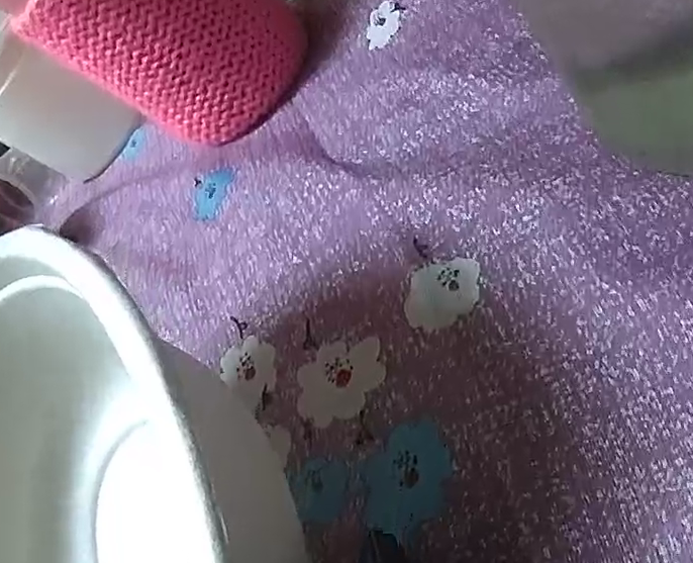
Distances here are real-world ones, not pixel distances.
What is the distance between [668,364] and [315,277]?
9.9 cm

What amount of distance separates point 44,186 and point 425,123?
33.7 centimetres

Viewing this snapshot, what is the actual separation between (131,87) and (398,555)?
0.20m

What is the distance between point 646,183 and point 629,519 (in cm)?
6.9

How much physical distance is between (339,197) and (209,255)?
62 mm

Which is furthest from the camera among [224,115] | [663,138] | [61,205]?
[61,205]

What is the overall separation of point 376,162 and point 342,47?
0.235 ft

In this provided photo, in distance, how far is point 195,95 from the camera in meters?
0.23

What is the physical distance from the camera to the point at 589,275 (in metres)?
0.12

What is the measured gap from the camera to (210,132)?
0.24m

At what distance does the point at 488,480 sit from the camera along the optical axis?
112 millimetres

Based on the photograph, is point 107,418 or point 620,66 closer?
point 620,66

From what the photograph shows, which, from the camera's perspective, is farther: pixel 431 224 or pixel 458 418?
pixel 431 224

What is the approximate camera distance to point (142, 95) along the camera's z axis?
227mm

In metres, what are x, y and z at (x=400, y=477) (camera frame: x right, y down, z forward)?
(0.012, 0.041, 0.125)

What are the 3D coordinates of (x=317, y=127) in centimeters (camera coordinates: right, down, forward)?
(-0.9, -5.3, 21.0)

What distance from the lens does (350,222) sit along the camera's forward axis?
0.17m

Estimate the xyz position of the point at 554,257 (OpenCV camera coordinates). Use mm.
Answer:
(44, -6, 127)

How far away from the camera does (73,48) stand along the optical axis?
202mm

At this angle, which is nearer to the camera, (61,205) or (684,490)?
(684,490)

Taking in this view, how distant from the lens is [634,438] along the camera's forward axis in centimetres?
9.8

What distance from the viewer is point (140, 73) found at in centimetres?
21.5

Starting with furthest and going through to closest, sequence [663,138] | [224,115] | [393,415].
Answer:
1. [224,115]
2. [393,415]
3. [663,138]
